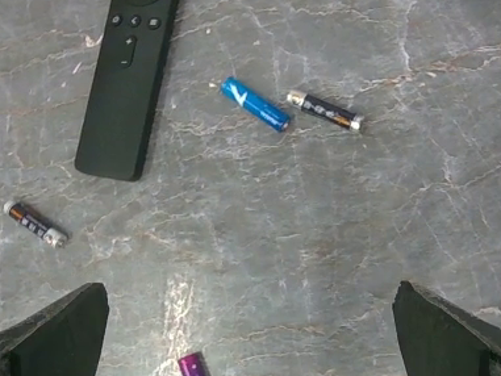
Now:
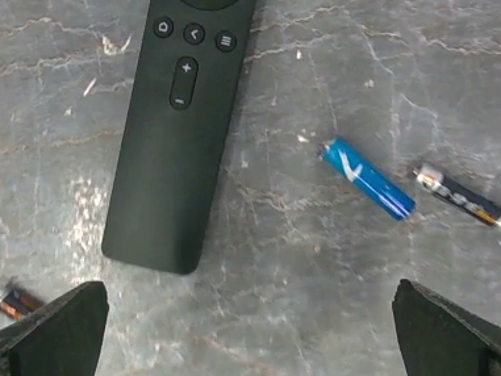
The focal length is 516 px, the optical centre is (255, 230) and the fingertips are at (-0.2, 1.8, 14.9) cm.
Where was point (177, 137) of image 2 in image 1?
[123, 86]
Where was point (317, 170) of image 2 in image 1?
[223, 105]
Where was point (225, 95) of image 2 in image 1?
[154, 56]
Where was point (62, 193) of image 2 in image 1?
[57, 137]
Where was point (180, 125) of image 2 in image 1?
[125, 78]
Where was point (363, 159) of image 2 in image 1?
[248, 88]
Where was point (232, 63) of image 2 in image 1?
[158, 36]
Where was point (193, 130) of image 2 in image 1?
[133, 81]
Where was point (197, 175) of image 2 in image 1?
[136, 111]
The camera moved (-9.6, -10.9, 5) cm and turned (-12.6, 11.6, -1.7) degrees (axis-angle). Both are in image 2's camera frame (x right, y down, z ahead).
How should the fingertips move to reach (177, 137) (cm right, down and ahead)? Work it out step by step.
In image 1: (123, 86)
Lens distortion: small
With the camera's turn undone = (123, 86) rotated by (12.6, -11.6, 1.7) degrees = (-9, -72)
Parallax in y = -72 - 137 = -209 px
Pixels from centre = -72 - 230 = -302 px
Depth = (focal length · move down - pixels from centre · move ahead) / parallax = (516 · (-10.9) - (-302) · 5) / (-209) = (-5624.4 - (-1510)) / (-209) = -4114.4 / (-209) = 19.7 cm
Right of the camera = (x - centre x) · depth / focal length = (177 - 255) · 19.7 / 516 = -3.0 cm
Down from the camera = (y - centre y) · depth / focal length = (137 - 230) · 19.7 / 516 = -3.6 cm
Offset = (right, down, depth) - fingertips = (-3.0, -3.6, 19.7) - (-0.2, 1.8, 14.9) = (-2.8, -5.4, 4.8) cm
Is that point where the fingertips would close? no
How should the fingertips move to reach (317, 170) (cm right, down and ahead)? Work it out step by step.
In image 1: (223, 105)
Lens distortion: small
With the camera's turn undone = (223, 105) rotated by (12.6, -11.6, 1.7) degrees = (113, -34)
Parallax in x = 113 - 317 = -204 px
Pixels from centre = 113 - 255 = -142 px
Depth = (focal length · move right - pixels from centre · move ahead) / parallax = (516 · (-9.6) - (-142) · 5) / (-204) = (-4953.6 - (-710)) / (-204) = -4243.6 / (-204) = 20.8 cm
Right of the camera = (x - centre x) · depth / focal length = (317 - 255) · 20.8 / 516 = 2.5 cm
Down from the camera = (y - centre y) · depth / focal length = (170 - 230) · 20.8 / 516 = -2.4 cm
Offset = (right, down, depth) - fingertips = (2.5, -2.4, 20.8) - (-0.2, 1.8, 14.9) = (2.7, -4.2, 5.9) cm
Is that point where the fingertips would close? no
